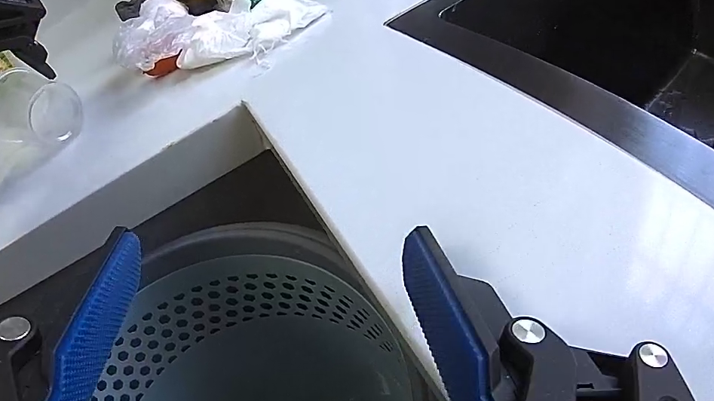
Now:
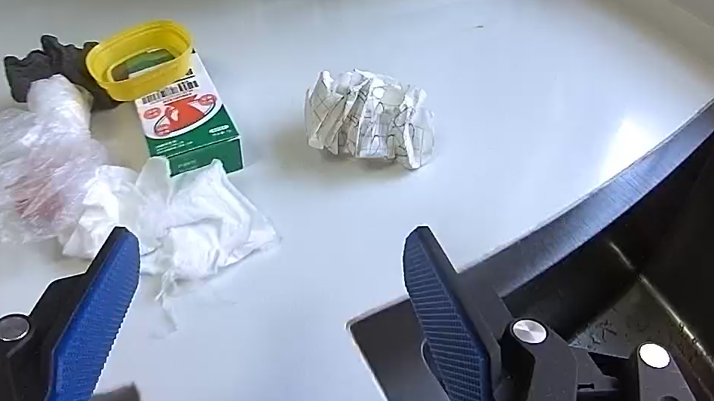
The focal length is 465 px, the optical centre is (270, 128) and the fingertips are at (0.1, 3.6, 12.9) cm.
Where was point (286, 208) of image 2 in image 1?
[334, 0]
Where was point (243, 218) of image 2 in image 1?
[303, 8]
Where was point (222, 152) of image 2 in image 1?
out of view
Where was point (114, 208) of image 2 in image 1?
[214, 27]
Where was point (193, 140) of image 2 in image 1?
out of view
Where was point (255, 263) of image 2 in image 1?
[318, 26]
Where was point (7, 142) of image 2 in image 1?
[130, 32]
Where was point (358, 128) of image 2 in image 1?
out of view
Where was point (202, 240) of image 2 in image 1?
[278, 25]
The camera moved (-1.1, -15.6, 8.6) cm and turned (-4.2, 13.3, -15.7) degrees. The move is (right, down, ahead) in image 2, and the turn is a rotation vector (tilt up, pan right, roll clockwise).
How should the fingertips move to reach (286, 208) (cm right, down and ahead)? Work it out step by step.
In image 1: (334, 0)
Lens distortion: small
Corrected for the turn = (334, 0) rotated by (4.2, -13.3, 15.7) degrees = (264, -27)
Parallax in y = -27 - 208 = -235 px
Pixels from centre = -27 - 128 = -155 px
Depth = (focal length * move down - pixels from centre * move ahead) / parallax = (465 * (-15.6) - (-155) * 8.6) / (-235) = (-7254 - (-1333)) / (-235) = -5921 / (-235) = 25.2 cm
Right of the camera = (x - centre x) * depth / focal length = (286 - 270) * 25.2 / 465 = 0.9 cm
Down from the camera = (y - centre y) * depth / focal length = (208 - 128) * 25.2 / 465 = 4.3 cm
Offset = (right, down, depth) - fingertips = (0.9, 4.3, 25.2) - (0.1, 3.6, 12.9) = (0.8, 0.7, 12.3) cm
Would the fingertips close on that exact spot? no
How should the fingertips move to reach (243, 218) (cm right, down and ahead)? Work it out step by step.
In image 1: (303, 8)
Lens distortion: small
Corrected for the turn = (303, 8) rotated by (4.2, -13.3, 15.7) degrees = (232, -30)
Parallax in y = -30 - 218 = -248 px
Pixels from centre = -30 - 128 = -158 px
Depth = (focal length * move down - pixels from centre * move ahead) / parallax = (465 * (-15.6) - (-158) * 8.6) / (-248) = (-7254 - (-1358.8)) / (-248) = -5895.2 / (-248) = 23.8 cm
Right of the camera = (x - centre x) * depth / focal length = (243 - 270) * 23.8 / 465 = -1.4 cm
Down from the camera = (y - centre y) * depth / focal length = (218 - 128) * 23.8 / 465 = 4.6 cm
Offset = (right, down, depth) - fingertips = (-1.4, 4.6, 23.8) - (0.1, 3.6, 12.9) = (-1.5, 1.0, 10.9) cm
Would the fingertips close on that exact spot? no
